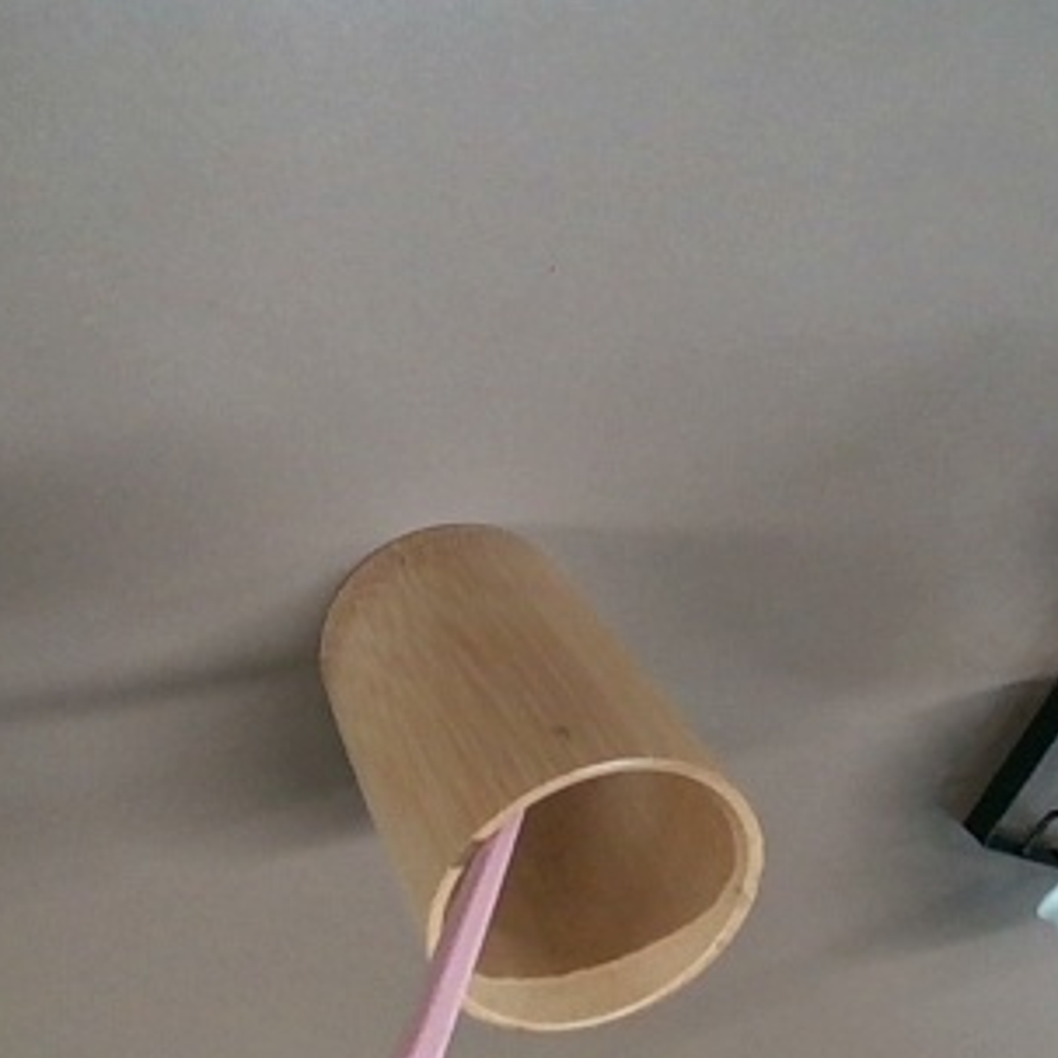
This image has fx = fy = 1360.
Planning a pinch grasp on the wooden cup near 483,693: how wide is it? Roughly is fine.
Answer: Side to side, the width of the wooden cup near 483,693 is about 7 cm.
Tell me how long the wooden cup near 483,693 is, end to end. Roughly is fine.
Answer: In real life, the wooden cup near 483,693 is about 14 cm long.
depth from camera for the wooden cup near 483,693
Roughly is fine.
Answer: From the look of it, the wooden cup near 483,693 is 32 cm from the camera.
